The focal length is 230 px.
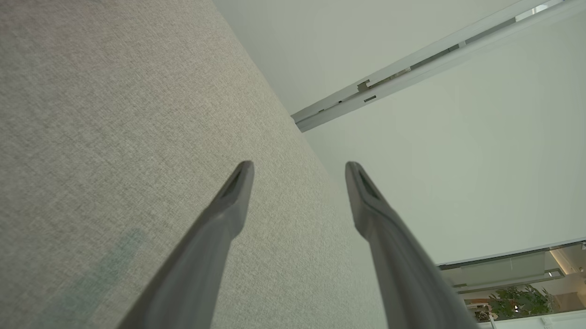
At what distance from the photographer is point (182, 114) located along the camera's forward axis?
196mm

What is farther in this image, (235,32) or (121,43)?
(235,32)

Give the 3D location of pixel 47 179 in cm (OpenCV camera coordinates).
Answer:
(-12.8, 0.8, 11.2)

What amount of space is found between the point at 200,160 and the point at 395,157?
0.71 m

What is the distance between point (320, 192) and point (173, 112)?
265 millimetres

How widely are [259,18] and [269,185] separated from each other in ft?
1.65

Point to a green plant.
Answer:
(521, 304)

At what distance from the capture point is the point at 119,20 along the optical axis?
173mm

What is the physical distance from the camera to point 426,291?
0.06 metres

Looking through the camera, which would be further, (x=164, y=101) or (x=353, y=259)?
(x=353, y=259)

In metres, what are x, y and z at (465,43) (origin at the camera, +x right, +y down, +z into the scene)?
(0.428, -0.301, 0.538)

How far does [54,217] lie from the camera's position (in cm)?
11.1

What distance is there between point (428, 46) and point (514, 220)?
79.2cm

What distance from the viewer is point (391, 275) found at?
63mm

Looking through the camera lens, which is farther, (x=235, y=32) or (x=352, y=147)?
(x=352, y=147)

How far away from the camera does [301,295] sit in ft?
0.83

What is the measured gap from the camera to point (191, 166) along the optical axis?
0.615ft

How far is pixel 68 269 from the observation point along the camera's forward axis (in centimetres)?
11.0
